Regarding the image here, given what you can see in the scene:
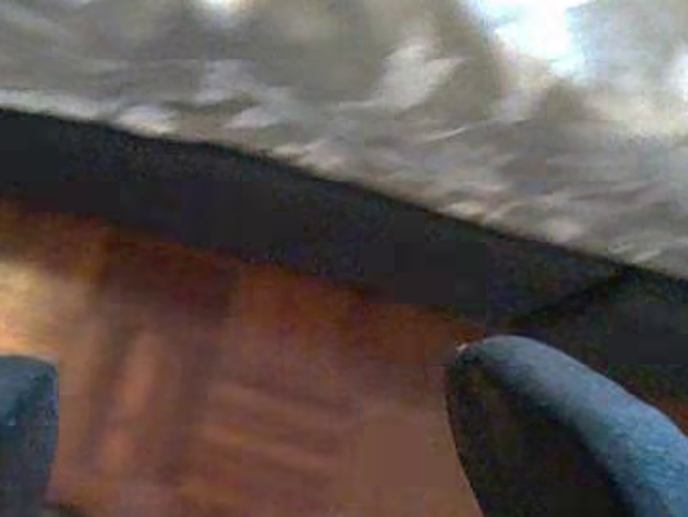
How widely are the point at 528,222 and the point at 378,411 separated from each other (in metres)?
0.278

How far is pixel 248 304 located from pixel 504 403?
59.7 centimetres

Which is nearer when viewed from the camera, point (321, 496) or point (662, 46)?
point (662, 46)

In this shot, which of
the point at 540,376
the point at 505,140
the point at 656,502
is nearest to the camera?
the point at 656,502

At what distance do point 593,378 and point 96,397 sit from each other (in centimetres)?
60.8

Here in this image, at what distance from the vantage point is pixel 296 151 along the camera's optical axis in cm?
45.3

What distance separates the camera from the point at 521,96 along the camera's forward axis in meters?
0.388

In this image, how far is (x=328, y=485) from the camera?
66.8cm

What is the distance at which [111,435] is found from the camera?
24.83 inches

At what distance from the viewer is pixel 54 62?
416 mm

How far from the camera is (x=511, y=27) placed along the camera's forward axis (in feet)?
1.165

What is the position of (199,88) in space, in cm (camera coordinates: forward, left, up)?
(41.4, 7.8, 9.0)

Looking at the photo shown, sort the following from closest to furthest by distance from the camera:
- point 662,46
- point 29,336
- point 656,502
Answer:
point 656,502, point 662,46, point 29,336

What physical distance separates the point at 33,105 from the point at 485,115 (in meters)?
0.264

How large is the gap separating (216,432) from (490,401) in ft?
1.931

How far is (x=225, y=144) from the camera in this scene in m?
0.455

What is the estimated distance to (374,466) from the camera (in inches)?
26.80

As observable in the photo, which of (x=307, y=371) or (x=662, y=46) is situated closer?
(x=662, y=46)

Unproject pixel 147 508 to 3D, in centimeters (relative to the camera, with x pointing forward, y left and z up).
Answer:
(62.7, 16.8, -21.5)

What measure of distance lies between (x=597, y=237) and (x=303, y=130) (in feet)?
0.607

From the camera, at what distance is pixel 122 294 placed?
65.4 cm

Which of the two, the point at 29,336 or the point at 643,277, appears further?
the point at 29,336

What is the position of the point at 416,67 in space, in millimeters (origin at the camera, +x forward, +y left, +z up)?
(380, -33, 89)
